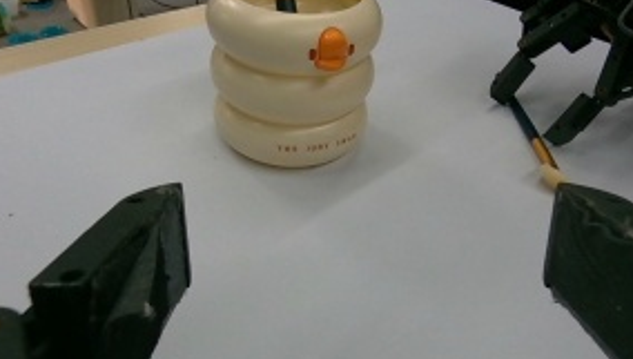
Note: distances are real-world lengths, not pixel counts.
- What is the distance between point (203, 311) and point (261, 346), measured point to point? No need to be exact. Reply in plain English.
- That's roughly 33 mm.
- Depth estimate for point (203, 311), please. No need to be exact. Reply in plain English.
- The camera is 227 mm from point (203, 311).
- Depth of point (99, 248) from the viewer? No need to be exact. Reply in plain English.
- It's roughly 75 mm from the lens.
